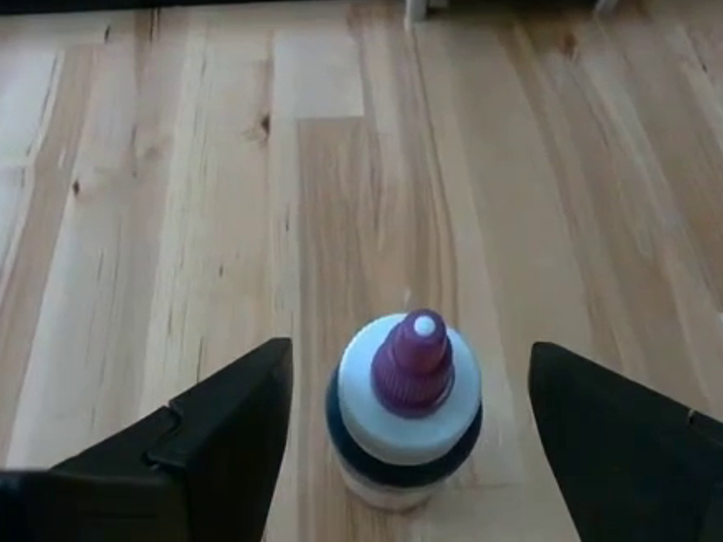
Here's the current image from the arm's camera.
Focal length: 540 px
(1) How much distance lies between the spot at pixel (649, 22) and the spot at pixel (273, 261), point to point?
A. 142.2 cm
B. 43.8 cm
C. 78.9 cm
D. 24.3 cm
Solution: D
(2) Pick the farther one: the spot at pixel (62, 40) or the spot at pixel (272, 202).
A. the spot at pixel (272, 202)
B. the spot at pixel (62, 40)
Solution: B
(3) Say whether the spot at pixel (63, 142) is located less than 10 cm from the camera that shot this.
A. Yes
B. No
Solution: B
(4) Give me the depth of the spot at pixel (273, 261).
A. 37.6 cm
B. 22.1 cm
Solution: B
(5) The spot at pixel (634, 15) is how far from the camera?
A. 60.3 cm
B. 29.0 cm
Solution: B
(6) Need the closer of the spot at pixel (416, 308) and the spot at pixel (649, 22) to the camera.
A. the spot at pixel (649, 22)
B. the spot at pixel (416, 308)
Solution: B
